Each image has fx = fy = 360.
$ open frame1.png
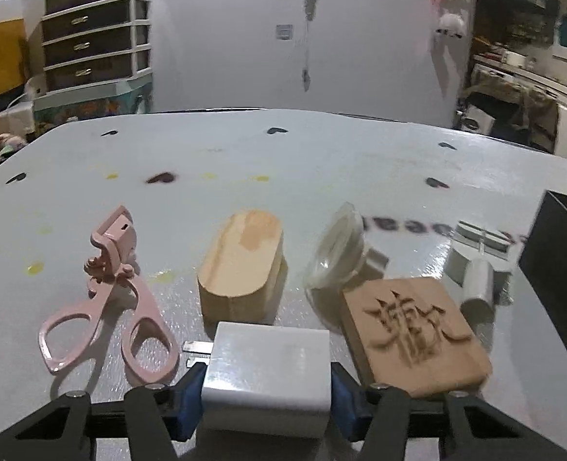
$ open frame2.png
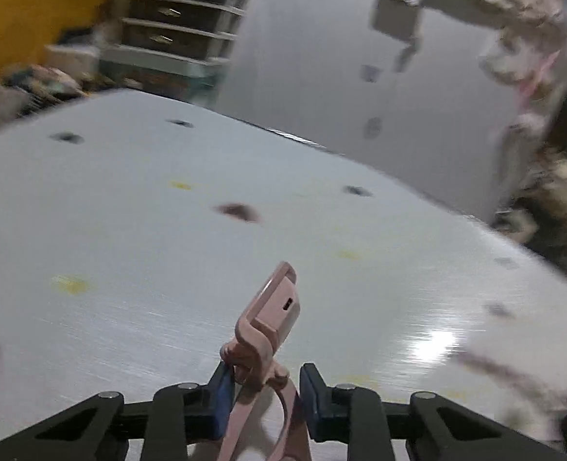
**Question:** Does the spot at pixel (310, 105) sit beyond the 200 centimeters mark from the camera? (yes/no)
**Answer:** No

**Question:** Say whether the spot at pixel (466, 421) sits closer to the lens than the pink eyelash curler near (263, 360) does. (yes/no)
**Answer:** Yes

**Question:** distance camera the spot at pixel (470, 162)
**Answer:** 119.2 centimeters

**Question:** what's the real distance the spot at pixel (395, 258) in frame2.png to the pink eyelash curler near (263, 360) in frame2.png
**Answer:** 26.6 centimeters

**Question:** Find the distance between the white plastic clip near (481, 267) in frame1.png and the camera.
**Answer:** 20.8 centimeters

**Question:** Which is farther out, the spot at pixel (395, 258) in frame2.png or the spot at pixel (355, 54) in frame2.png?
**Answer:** The spot at pixel (355, 54) in frame2.png

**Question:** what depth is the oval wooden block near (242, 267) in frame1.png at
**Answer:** 19.8 centimeters

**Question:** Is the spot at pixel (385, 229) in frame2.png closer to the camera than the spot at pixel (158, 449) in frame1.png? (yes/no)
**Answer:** No

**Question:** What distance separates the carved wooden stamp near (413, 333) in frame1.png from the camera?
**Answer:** 16.8 centimeters

